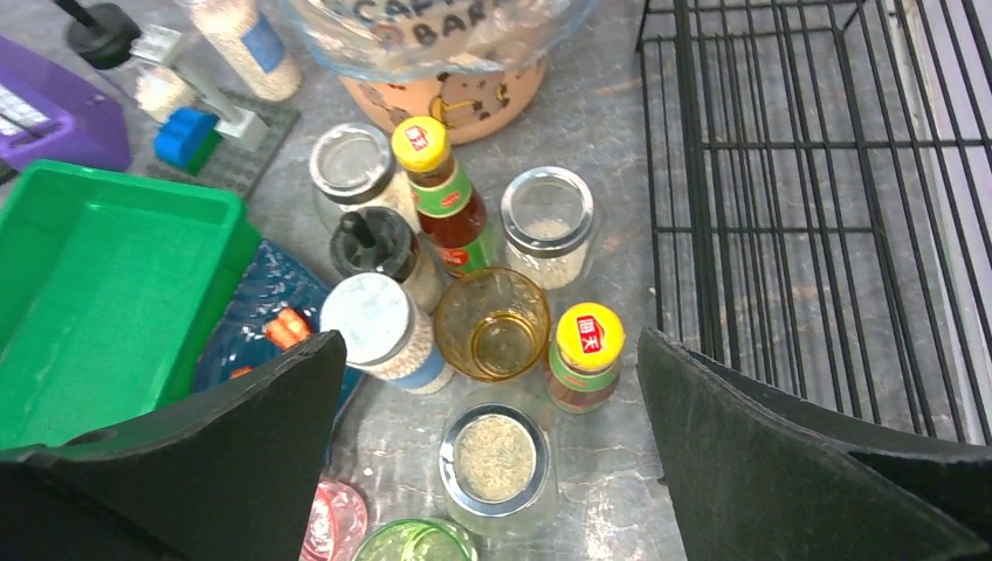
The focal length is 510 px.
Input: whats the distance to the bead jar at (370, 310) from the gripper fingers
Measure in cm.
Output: About 17.4cm
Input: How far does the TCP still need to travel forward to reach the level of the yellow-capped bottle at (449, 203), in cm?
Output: About 17.2cm
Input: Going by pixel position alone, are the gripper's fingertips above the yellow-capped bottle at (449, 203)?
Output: No
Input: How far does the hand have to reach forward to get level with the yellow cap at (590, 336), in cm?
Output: About 5.3cm
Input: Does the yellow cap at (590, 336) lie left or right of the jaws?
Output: Right
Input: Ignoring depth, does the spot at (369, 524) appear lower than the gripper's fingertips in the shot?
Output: Yes
